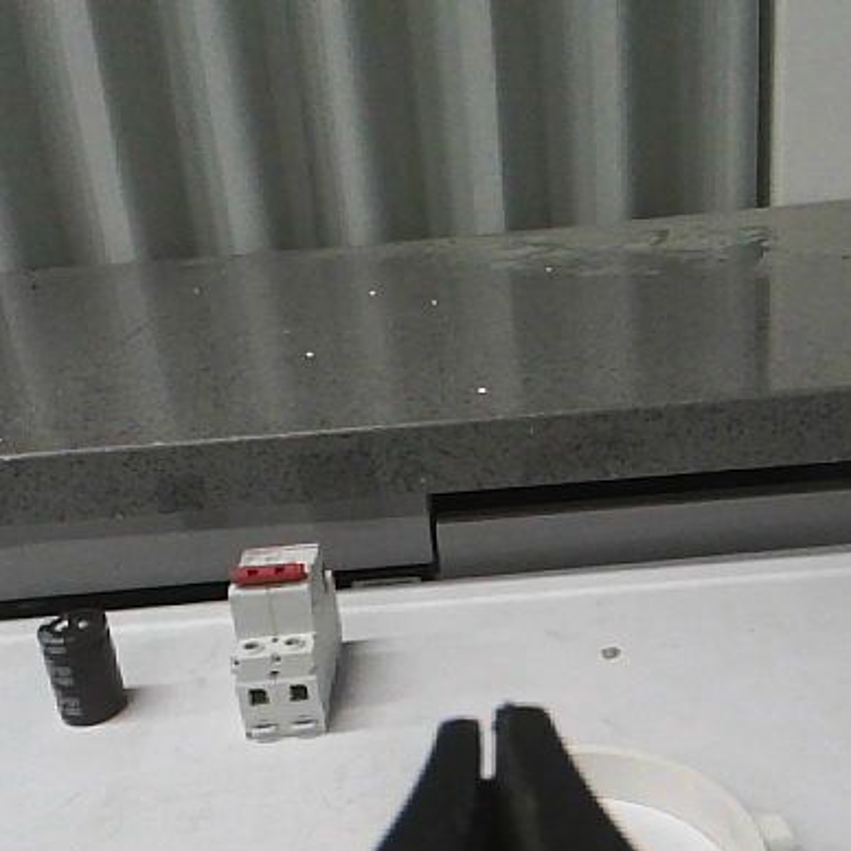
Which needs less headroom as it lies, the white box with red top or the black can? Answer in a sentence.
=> It's the black can.
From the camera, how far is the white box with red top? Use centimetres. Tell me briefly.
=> Estimated at 46.8 cm.
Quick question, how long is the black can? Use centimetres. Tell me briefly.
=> 5.2 cm end to end.
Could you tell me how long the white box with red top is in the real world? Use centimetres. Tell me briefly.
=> Looks like 8.3 cm.
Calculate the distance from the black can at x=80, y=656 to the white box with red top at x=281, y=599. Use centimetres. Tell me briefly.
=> Somewhere around 10.0 cm.
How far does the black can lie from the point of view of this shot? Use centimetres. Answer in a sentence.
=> It's about 48.8 cm away.
